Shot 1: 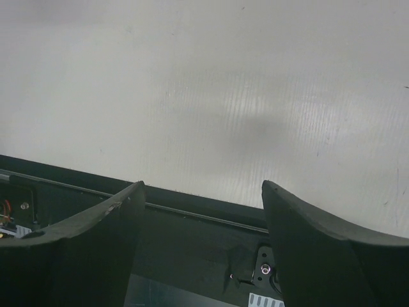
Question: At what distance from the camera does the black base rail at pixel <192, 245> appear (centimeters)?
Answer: 39.2

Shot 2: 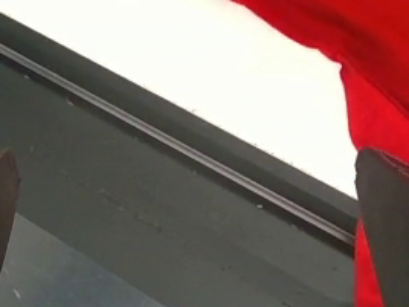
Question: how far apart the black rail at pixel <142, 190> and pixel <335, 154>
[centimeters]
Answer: 14.4

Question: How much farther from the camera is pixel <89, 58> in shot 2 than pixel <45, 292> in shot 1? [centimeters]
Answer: 33.5

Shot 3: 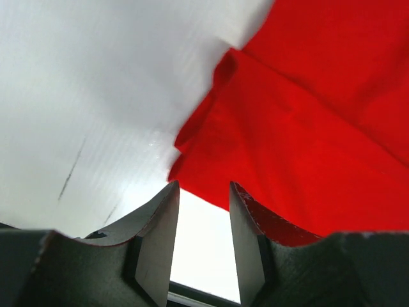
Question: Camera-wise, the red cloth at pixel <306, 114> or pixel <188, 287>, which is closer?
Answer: red cloth at pixel <306, 114>

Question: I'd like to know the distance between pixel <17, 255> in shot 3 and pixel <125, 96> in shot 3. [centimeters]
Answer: 14.8

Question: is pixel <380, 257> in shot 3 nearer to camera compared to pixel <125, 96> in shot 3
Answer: Yes

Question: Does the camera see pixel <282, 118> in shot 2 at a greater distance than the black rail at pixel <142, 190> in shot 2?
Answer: No

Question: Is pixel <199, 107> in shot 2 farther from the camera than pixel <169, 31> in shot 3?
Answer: Yes

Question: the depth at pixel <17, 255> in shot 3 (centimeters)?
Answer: 3.2

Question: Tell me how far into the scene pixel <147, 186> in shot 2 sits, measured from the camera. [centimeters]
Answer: 42.4

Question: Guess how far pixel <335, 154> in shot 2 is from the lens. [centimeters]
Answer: 35.4

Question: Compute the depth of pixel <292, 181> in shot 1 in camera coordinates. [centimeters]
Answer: 33.5

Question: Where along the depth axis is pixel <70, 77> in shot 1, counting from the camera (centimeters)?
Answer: 39.4

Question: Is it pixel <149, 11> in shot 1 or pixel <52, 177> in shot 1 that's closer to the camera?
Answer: pixel <149, 11> in shot 1

